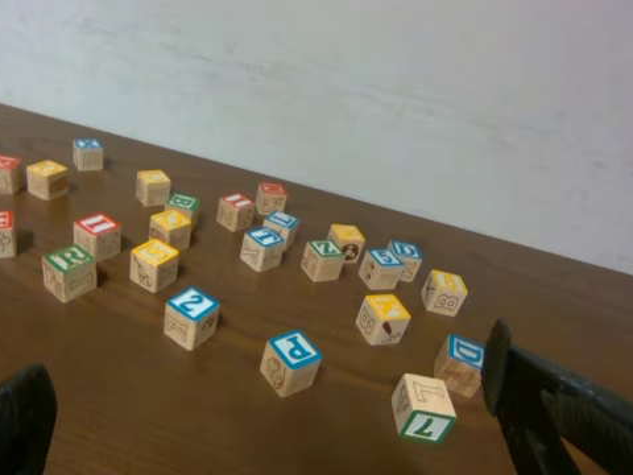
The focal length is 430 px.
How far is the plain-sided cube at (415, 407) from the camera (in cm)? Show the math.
True size ~ 4.2 cm
Edge pixels: (392, 403), (456, 414)
Apparent size = sqrt((456 - 392)**2 + (414 - 403)**2) = 65 px
Distance = focal length * true size / apparent size = 430 * 4.2 / 65 = 27.8 cm
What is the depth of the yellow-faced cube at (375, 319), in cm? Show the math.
True size ~ 4.4 cm
Edge pixels: (356, 319), (409, 319)
Apparent size = 409 - 356 = 53 px
Distance = focal length * true size / apparent size = 430 * 4.4 / 53 = 35.7 cm
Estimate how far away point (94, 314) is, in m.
0.333
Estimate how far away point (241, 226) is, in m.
0.480
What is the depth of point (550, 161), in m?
0.532
